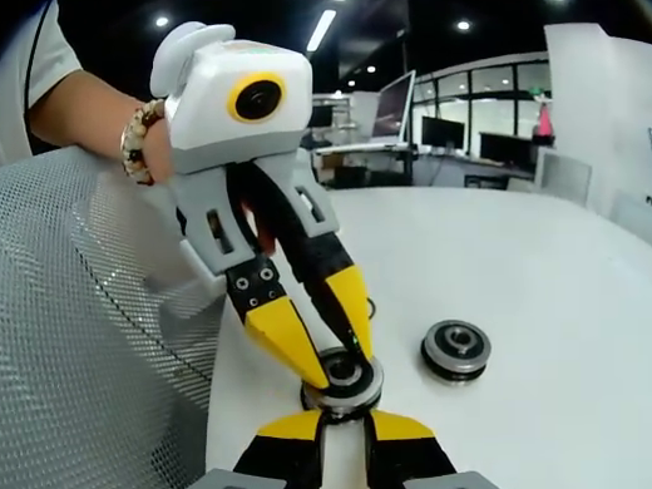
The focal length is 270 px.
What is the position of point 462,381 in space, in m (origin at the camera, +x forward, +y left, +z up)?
(0.119, -0.076, -0.075)

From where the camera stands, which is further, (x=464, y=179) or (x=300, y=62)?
(x=464, y=179)

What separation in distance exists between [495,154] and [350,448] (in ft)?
12.09

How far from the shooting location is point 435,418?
105mm

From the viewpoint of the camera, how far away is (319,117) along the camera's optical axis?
3.42 metres

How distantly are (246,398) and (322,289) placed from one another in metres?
0.08

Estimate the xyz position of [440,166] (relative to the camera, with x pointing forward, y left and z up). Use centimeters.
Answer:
(212.6, -99.4, 72.4)

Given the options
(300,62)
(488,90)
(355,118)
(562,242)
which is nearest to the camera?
(300,62)

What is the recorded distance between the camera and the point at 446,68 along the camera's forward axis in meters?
3.25

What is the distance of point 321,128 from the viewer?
11.695 feet

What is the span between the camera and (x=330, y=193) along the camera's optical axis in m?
0.61

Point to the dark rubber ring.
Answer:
(368,394)

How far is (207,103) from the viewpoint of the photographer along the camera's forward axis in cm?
9.3

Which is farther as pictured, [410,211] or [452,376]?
[410,211]

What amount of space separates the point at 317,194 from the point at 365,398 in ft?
0.36

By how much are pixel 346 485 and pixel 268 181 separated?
0.16m

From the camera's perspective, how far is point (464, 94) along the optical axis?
330.0 cm

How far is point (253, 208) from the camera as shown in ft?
0.54
